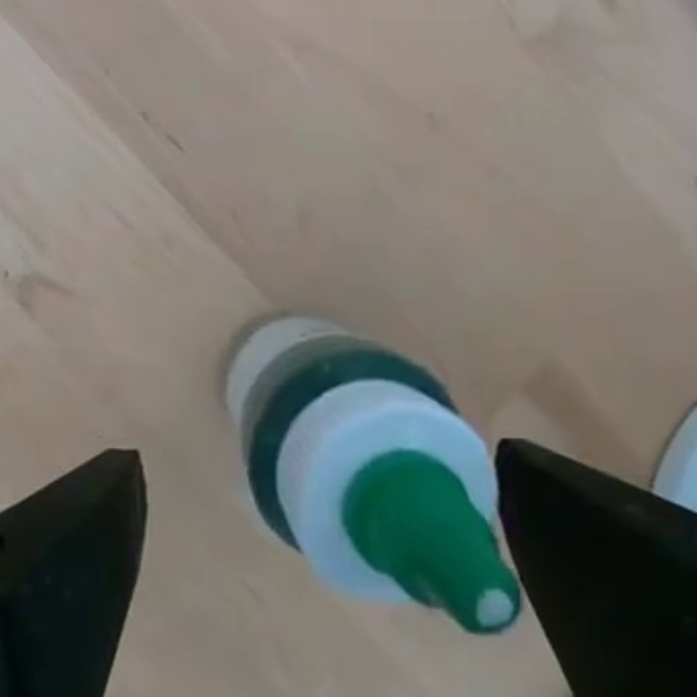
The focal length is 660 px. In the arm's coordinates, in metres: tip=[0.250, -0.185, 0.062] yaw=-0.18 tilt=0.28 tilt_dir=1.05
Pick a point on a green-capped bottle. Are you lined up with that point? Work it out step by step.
Green-capped bottle: pixel (369, 481)
Spot straight below the gripper: (319, 462)
Offset right in the picture ≈ 0.004 m
Offset up in the picture ≈ 0.002 m
Picture right, in the arm's axes = (cos(yaw), sin(yaw)) = (cos(-0.18), sin(-0.18)) = (0.984, -0.179)
Picture up, in the arm's axes = (-sin(yaw), cos(yaw)) = (0.179, 0.984)
Move = offset right × picture right + offset up × picture up = 0.004 × (0.984, -0.179) + 0.002 × (0.179, 0.984) = (0.004, 0.001) m
Goal = tip + move = (0.250, -0.185) + (0.004, 0.001) = (0.254, -0.184) m
Length of the move = √(0.004² + 0.001²) = 0.004 m
Lined up (within 0.02 m)? 0.004 < 0.02, so yes
